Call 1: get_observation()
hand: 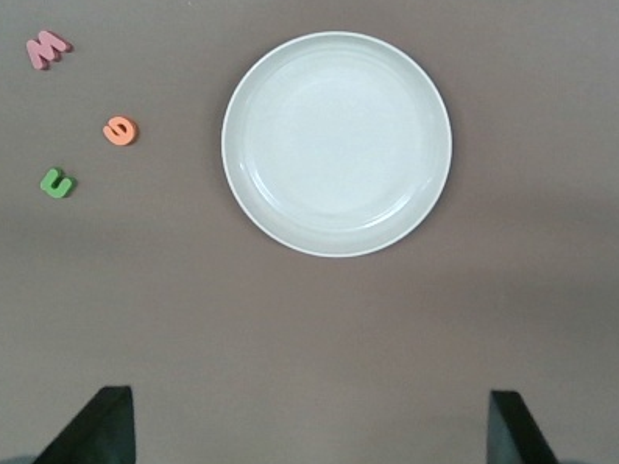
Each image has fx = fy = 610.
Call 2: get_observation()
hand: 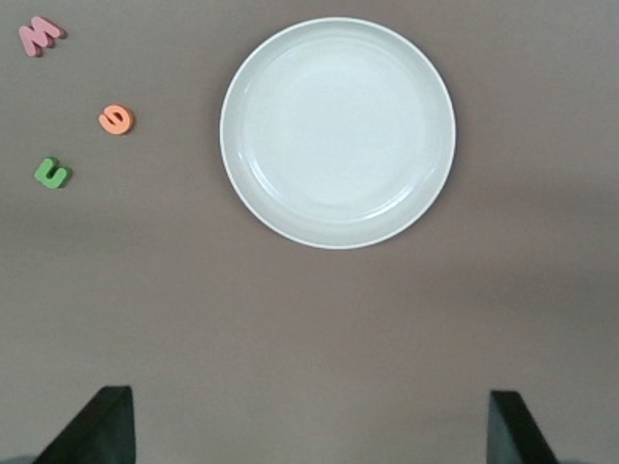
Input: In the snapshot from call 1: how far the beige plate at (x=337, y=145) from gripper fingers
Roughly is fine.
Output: The beige plate at (x=337, y=145) sits 15 inches from the gripper's fingertips.
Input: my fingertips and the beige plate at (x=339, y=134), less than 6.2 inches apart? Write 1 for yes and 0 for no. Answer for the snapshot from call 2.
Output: 0
